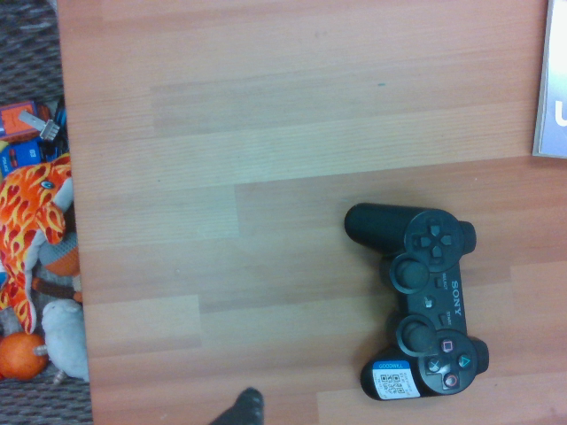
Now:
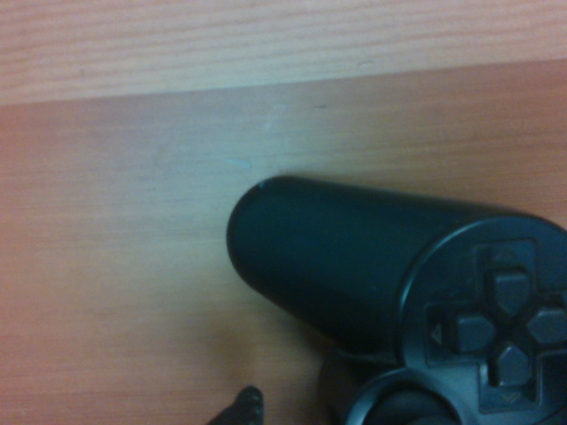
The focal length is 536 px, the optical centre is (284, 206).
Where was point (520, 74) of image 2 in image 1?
[438, 168]
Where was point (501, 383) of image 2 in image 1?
[434, 256]
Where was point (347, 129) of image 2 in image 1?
[381, 187]
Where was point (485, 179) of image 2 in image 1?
[429, 203]
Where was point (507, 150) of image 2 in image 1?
[435, 193]
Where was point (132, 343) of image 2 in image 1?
[306, 265]
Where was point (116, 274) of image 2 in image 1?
[300, 240]
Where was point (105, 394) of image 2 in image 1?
[296, 285]
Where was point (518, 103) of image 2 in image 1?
[438, 178]
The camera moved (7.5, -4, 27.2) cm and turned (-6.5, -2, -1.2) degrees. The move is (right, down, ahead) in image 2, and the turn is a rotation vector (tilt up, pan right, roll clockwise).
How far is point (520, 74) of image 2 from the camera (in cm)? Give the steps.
Match in image 1: (438, 168)
Lens distortion: small
Without the rotation = (438, 168) rotated by (6.5, 2, 1.2) degrees = (462, 109)
Disparity in x = 462 - 520 = -58 px
Pixels from centre = 462 - 284 = 178 px
Depth = (focal length * move right - pixels from centre * move ahead) / disparity = (536 * 7.5 - 178 * 27.2) / (-58) = (4020 - 4841.6) / (-58) = -821.6 / (-58) = 14.2 cm
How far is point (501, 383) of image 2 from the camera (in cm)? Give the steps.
Match in image 1: (434, 256)
Lens distortion: small
Without the rotation = (434, 256) rotated by (6.5, 2, 1.2) degrees = (453, 199)
Disparity in y = 199 - 383 = -184 px
Pixels from centre = 199 - 206 = -7 px
Depth = (focal length * move down - pixels from centre * move ahead) / disparity = (536 * (-4) - (-7) * 27.2) / (-184) = (-2144 - (-190.4)) / (-184) = -1953.6 / (-184) = 10.6 cm
